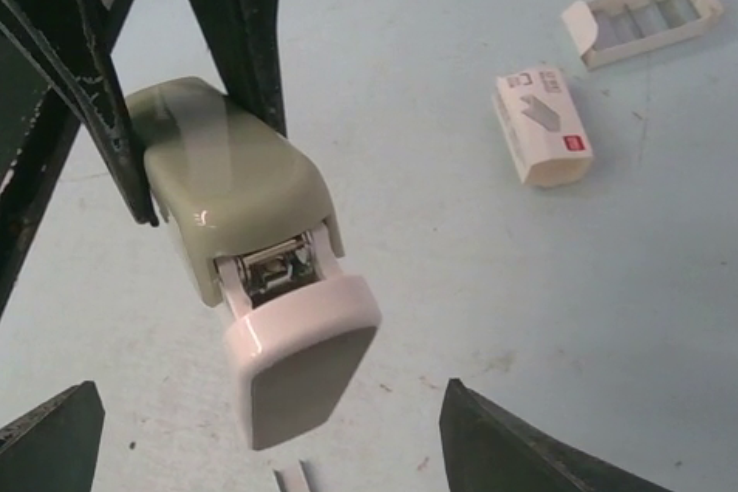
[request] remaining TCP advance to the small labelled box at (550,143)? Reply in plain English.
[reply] 16.9 centimetres forward.
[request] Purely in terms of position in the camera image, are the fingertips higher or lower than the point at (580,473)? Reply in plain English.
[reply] The fingertips are higher in the camera image.
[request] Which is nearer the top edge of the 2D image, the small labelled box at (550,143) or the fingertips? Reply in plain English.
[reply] The small labelled box at (550,143) is nearer the top of the 2D image than the fingertips.
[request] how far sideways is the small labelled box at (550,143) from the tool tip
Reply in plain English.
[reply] 12.5 centimetres right.
